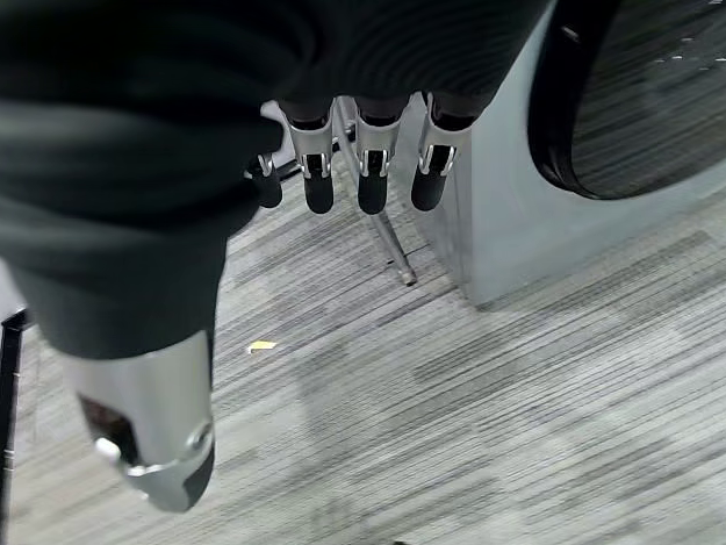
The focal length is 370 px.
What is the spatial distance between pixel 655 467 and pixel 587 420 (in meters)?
0.102

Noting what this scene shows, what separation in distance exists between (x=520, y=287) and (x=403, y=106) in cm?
64.0

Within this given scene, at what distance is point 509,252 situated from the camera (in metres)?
0.543

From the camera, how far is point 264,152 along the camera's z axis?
68 millimetres

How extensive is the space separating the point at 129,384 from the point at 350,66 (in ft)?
0.227

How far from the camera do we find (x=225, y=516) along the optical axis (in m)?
0.650

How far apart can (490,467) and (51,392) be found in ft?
3.392

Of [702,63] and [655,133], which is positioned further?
[655,133]

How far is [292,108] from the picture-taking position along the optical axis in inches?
4.54

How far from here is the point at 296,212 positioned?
912mm

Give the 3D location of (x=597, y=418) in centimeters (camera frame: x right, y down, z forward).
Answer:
(36.7, 23.0, 58.8)

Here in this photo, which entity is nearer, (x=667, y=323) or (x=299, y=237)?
(x=667, y=323)

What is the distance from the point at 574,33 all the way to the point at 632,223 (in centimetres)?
46.2

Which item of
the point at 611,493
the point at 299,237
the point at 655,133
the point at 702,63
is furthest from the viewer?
the point at 299,237

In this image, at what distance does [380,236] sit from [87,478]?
83.6 centimetres

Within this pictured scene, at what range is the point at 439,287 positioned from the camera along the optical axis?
0.744 metres

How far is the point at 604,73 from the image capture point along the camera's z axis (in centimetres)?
29.7

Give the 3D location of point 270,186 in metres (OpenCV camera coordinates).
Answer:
(-0.040, -0.037, 0.156)

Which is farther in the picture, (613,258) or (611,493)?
(613,258)

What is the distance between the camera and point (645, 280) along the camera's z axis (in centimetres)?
66.0

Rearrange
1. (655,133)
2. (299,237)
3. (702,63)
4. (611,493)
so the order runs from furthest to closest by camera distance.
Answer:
(299,237) > (611,493) > (655,133) > (702,63)

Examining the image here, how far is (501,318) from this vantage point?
0.690 m

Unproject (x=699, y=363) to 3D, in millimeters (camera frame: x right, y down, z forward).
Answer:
(520, 141, 587)
